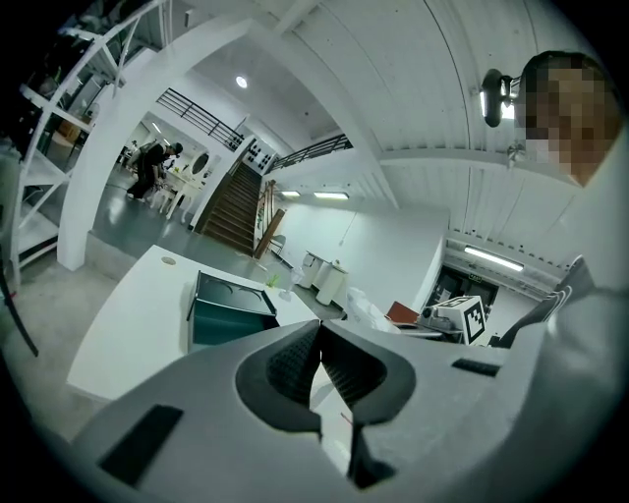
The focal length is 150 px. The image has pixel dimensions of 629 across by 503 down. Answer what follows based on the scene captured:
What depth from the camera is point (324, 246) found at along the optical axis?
3727 millimetres

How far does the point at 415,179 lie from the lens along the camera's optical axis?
78.36 inches

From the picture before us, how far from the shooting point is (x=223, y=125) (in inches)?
172.25

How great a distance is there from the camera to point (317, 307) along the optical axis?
245.8cm

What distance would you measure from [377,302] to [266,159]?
8.507m

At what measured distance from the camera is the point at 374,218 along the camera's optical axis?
305.7cm

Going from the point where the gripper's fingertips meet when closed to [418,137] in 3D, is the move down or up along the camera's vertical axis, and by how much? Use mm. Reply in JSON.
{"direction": "up", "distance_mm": 1417}

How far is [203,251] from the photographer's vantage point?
193.5 centimetres

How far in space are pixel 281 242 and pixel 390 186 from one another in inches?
137.41

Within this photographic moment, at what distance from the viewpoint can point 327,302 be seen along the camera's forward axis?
2713 mm

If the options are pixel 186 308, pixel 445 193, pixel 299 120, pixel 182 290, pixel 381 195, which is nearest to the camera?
pixel 186 308

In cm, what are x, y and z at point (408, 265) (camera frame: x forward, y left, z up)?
(228.3, -157.9, -28.0)

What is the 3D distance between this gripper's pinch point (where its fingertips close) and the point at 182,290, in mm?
484

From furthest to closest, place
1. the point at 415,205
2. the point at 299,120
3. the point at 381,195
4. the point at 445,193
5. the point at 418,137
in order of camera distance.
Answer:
the point at 299,120 > the point at 381,195 > the point at 415,205 > the point at 445,193 > the point at 418,137

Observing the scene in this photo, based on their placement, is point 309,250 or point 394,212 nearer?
point 394,212

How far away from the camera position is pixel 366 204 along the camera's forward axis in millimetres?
3335

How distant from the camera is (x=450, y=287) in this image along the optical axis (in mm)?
3478

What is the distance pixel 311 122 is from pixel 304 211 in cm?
402.5

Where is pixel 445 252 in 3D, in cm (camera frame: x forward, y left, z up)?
(328.8, -354.5, -9.8)

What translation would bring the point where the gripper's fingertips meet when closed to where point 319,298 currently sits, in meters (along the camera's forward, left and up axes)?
(2.639, -0.072, -0.881)

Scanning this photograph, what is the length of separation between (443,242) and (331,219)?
2.681 meters

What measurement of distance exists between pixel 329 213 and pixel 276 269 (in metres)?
2.079

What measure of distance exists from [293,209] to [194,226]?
11.746ft

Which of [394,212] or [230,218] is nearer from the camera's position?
[394,212]

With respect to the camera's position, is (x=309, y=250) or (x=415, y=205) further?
(x=309, y=250)

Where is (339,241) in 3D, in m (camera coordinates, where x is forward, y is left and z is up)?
(3.477, -0.566, 0.196)

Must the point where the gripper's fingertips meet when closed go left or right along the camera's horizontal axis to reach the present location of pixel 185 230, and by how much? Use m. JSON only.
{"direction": "left", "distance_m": 2.313}
